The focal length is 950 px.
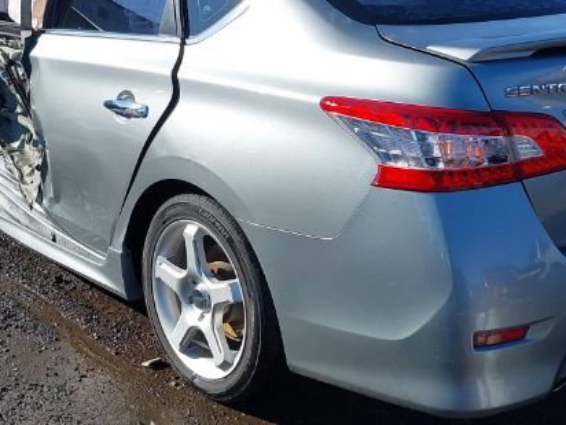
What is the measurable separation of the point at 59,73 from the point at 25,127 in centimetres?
64

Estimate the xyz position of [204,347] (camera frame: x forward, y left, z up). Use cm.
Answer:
(345, 28, -48)

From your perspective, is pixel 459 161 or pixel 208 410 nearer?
pixel 459 161

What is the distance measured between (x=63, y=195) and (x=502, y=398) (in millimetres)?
2048

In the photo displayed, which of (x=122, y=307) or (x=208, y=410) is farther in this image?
(x=122, y=307)

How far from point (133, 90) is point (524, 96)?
4.76 ft

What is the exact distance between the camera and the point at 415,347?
2.62m

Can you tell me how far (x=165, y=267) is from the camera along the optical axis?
342cm

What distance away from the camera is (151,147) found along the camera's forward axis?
10.8ft

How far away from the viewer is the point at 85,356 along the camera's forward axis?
12.5 feet

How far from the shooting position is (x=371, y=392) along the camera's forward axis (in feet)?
9.20

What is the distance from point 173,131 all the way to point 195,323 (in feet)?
2.26

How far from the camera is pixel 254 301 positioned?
119 inches

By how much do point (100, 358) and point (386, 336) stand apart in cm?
152

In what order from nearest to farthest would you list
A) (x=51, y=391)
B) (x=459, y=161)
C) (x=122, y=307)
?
1. (x=459, y=161)
2. (x=51, y=391)
3. (x=122, y=307)

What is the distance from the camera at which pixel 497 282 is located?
2518 millimetres

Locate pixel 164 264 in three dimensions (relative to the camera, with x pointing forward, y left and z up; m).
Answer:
(3.43, 0.42, -0.18)

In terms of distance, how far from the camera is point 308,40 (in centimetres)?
286

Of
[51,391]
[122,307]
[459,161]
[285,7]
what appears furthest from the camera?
[122,307]

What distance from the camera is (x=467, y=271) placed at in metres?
2.50

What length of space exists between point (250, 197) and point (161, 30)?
0.86 m

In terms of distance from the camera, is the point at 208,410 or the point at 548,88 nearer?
the point at 548,88

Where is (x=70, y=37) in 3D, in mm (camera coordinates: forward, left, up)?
(3788, 844, 695)
